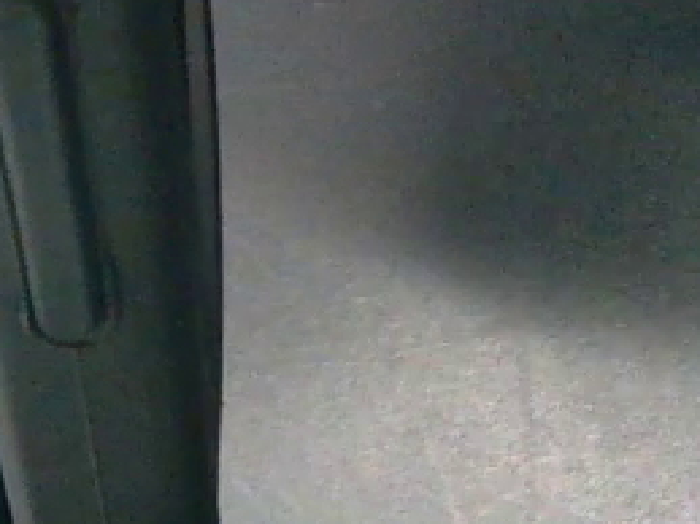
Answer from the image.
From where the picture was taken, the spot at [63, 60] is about 4.4 centimeters away.
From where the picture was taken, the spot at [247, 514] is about 21.6 centimeters away.
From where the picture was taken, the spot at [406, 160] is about 17.9 centimeters away.
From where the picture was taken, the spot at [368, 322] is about 18.9 centimeters away.
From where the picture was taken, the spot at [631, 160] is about 15.8 centimeters away.
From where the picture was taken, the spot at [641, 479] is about 16.7 centimeters away.
